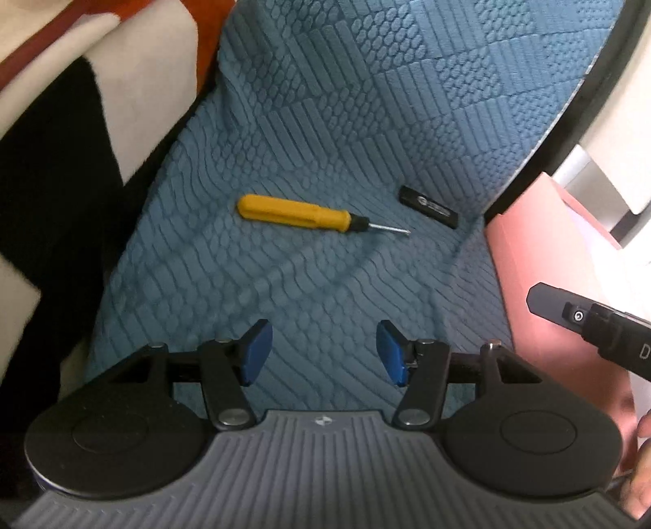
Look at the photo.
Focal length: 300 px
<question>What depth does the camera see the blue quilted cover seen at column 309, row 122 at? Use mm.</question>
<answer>267 millimeters</answer>
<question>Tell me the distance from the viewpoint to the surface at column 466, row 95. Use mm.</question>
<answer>245 millimeters</answer>
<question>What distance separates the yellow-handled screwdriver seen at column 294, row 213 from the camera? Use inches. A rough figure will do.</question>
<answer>9 inches</answer>
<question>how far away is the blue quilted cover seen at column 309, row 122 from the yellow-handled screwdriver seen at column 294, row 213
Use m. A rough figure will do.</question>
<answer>0.10 meters</answer>
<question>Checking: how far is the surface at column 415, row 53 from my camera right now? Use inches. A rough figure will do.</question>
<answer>9 inches</answer>
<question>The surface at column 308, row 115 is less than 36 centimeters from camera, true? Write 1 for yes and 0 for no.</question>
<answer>1</answer>
